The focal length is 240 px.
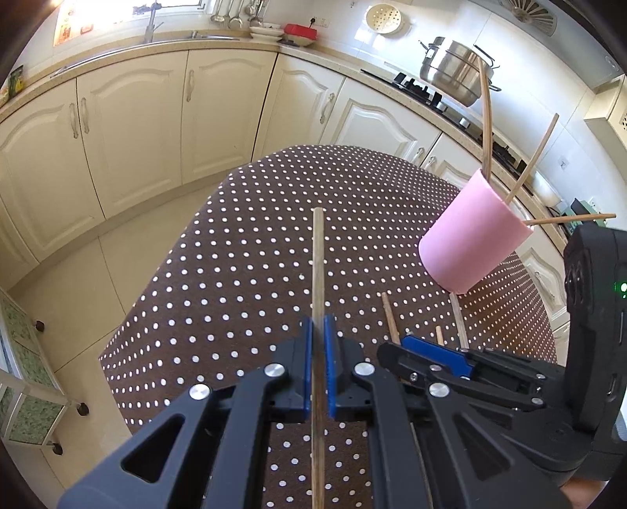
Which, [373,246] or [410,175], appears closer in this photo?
[373,246]

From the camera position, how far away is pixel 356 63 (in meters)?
1.052

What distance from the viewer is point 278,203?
216 mm

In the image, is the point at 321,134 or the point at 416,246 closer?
the point at 416,246

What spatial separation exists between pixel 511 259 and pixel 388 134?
584mm

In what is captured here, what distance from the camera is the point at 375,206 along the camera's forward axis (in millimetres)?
268

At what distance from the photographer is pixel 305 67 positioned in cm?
75.8

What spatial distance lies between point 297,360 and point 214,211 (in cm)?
15.2

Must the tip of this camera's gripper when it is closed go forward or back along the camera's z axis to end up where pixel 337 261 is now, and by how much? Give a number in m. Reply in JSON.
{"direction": "forward", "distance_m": 0.067}

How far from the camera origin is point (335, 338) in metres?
0.097

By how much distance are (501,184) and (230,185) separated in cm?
72.6

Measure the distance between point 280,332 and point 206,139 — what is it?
1101 millimetres

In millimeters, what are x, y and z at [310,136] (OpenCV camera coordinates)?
(-24, -539, 940)

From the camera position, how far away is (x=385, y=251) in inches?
8.86

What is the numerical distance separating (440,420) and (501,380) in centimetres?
9.6

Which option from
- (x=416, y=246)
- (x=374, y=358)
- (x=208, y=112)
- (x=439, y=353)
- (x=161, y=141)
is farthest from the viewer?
(x=208, y=112)

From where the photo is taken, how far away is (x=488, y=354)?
119 mm

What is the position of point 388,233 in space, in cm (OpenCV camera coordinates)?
(7.7, -3.0, 24.5)

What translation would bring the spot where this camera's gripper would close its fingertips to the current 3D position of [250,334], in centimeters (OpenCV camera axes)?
(-3.9, 1.0, 0.9)

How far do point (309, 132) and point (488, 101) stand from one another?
0.895 m

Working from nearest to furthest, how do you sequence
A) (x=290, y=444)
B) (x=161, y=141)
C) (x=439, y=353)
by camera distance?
(x=290, y=444) < (x=439, y=353) < (x=161, y=141)

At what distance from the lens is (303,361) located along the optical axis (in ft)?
0.273

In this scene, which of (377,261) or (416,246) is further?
(416,246)

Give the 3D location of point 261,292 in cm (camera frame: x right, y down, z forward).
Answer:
(-3.6, 2.0, 16.0)

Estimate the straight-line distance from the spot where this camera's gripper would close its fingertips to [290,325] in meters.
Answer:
0.028

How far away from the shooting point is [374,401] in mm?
62

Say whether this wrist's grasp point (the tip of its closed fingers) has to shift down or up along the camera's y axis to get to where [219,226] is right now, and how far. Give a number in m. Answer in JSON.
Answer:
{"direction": "up", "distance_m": 0.063}
